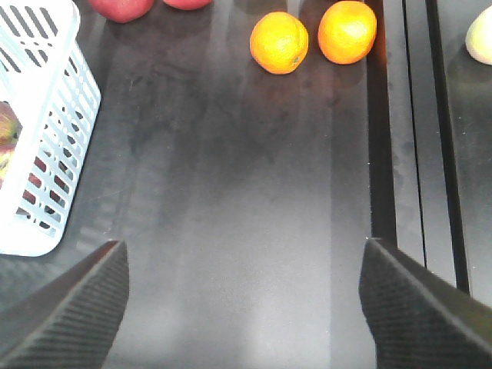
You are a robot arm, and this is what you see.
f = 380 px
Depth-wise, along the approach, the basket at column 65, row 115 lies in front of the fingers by 29 centimeters.
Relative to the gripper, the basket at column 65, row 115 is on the left.
